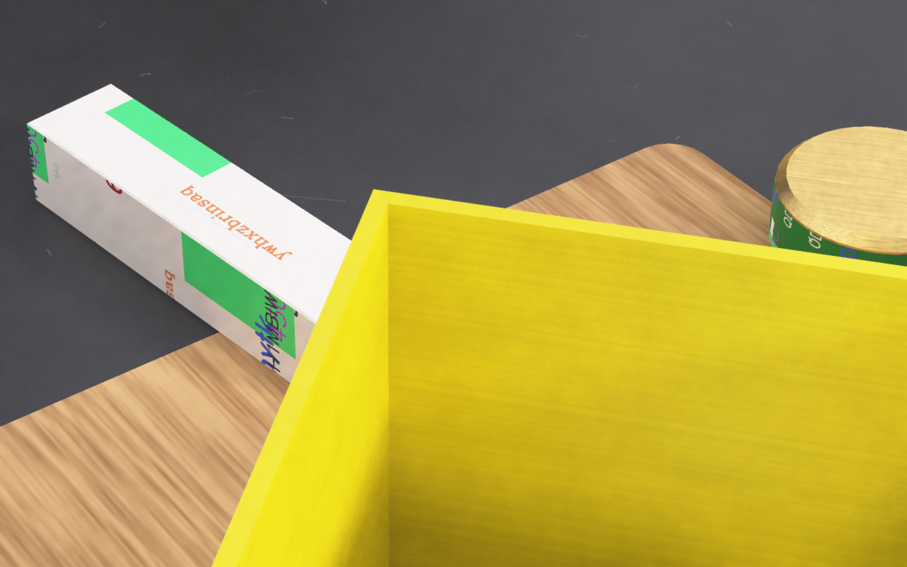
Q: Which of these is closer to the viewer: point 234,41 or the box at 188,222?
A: the box at 188,222
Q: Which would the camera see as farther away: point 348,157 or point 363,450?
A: point 348,157
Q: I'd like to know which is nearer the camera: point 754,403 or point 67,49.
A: point 754,403
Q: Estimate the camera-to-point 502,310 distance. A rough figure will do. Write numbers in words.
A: sixty-six centimetres
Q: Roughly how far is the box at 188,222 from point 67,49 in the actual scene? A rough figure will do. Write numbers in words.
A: twenty centimetres
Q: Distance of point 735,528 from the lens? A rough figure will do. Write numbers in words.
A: sixty-nine centimetres
